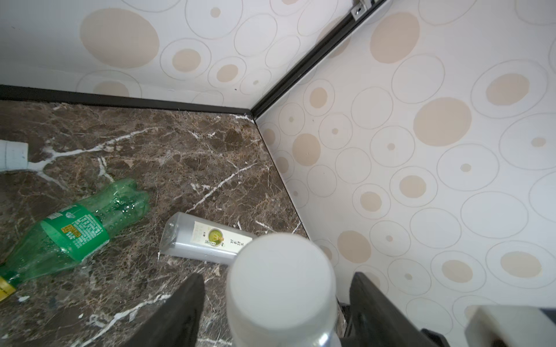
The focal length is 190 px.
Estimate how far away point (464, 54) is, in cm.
41.6
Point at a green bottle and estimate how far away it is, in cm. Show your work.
Pixel: (76, 230)
Opposite edges: (56, 212), (81, 261)
Apparent size = √((81 − 56)² + (261 − 212)²) = 55 px
Physical size ≈ 5.9 cm
Depth = focal length × physical size ÷ apparent size = 190 × 5.9 ÷ 55 = 20.4 cm
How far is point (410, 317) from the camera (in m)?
0.57
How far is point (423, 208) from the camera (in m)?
0.51
